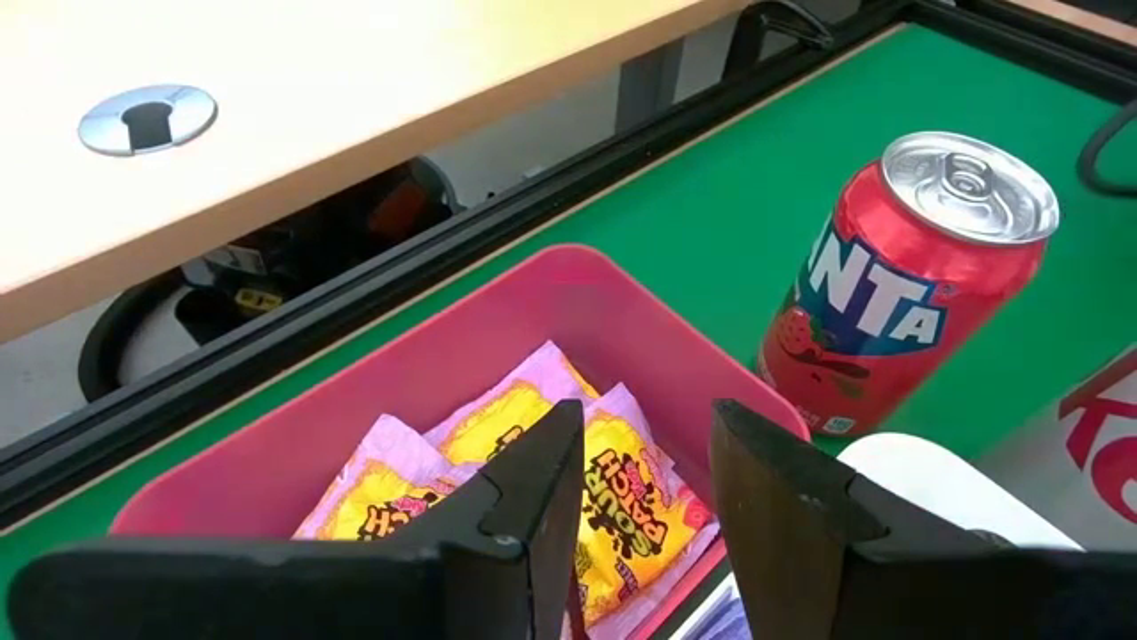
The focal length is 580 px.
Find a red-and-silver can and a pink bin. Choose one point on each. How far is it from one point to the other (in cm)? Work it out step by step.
Red-and-silver can: at (930, 246), depth ≈ 17.4 cm
Pink bin: at (242, 491), depth ≈ 18.7 cm
Offset in the image plane ≈ 23.1 cm
Depth offset = 18.7 - 17.4 = 1.3 cm
Total distance = √(offset in the image plane² + depth offset²) = √(23.1² + 1.3²) = 23.1 cm
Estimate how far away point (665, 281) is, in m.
0.32
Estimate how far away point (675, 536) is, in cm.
20.6
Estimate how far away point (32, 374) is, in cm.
108.0
